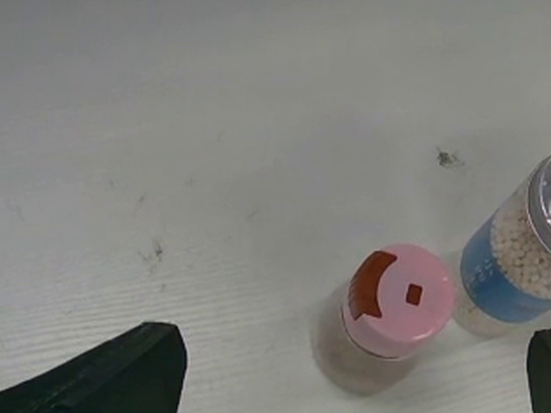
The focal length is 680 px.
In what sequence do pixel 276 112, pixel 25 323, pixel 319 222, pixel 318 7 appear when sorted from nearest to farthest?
pixel 25 323, pixel 319 222, pixel 276 112, pixel 318 7

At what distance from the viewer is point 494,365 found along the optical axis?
1.277 feet

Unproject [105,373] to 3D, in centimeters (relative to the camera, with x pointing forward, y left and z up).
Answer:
(11.1, 2.7, -2.7)

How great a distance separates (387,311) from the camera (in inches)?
11.46

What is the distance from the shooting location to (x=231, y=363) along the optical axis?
38.3cm

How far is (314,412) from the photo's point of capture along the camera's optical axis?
0.37m

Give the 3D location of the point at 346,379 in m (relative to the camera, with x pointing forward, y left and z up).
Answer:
(0.381, -0.040, -0.098)

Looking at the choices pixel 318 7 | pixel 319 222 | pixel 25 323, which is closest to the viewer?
pixel 25 323

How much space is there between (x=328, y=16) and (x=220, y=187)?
0.15m

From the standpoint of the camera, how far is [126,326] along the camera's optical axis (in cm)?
39.0

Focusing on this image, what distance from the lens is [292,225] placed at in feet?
1.37

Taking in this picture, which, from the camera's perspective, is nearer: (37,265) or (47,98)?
(37,265)

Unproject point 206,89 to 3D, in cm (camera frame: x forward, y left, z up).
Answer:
(45.3, 4.2, 7.4)

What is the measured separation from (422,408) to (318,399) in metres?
0.06

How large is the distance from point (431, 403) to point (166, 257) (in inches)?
6.90

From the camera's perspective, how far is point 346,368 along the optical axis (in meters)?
0.38

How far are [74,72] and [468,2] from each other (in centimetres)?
27.6

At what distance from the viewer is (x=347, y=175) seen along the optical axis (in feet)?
1.43

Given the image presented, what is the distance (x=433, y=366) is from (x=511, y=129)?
0.18 metres

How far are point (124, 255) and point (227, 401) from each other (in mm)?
103

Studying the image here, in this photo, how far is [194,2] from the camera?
1.570 ft

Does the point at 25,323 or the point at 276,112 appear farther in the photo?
the point at 276,112

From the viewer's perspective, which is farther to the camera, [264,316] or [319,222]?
[319,222]
